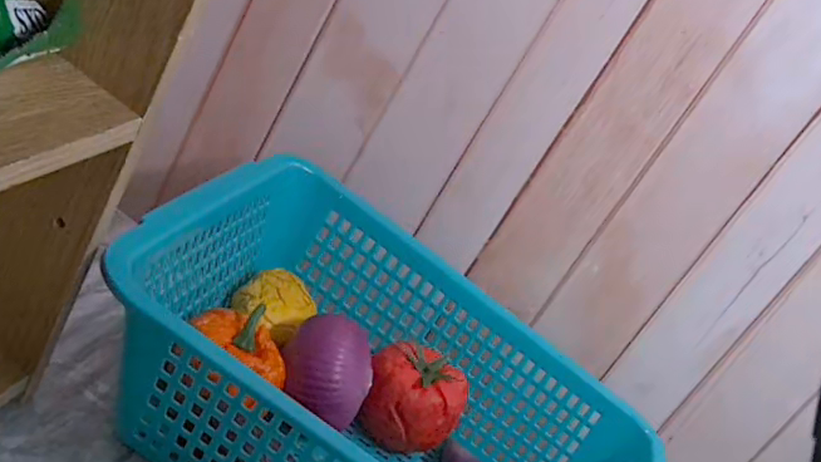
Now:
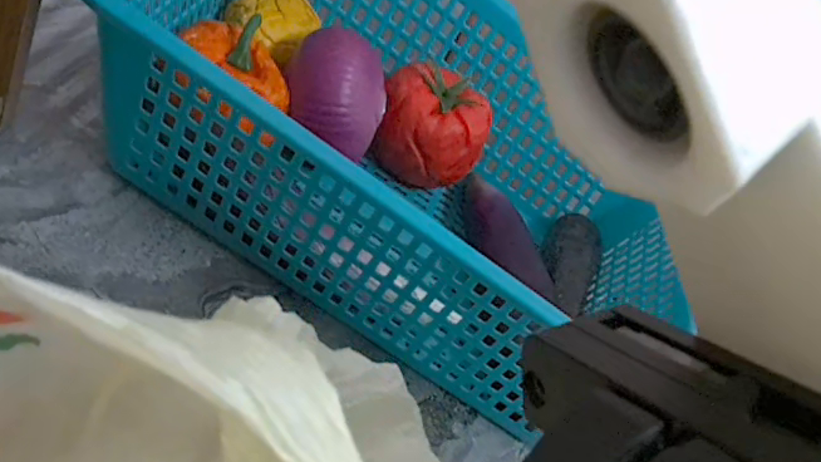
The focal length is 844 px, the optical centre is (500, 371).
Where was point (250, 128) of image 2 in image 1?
[252, 404]
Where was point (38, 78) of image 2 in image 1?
[61, 357]
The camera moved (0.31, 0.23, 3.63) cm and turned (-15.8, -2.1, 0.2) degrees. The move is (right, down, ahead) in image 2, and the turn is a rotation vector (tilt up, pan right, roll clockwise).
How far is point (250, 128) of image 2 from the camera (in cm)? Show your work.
Match in image 1: (252, 404)
Lens distortion: small, but non-square pixels can throw off triangulation
Estimated depth ≈ 37.8 cm
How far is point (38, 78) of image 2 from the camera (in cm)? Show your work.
Match in image 1: (61, 357)
Lens distortion: small, but non-square pixels can throw off triangulation
Estimated depth ≈ 43.9 cm
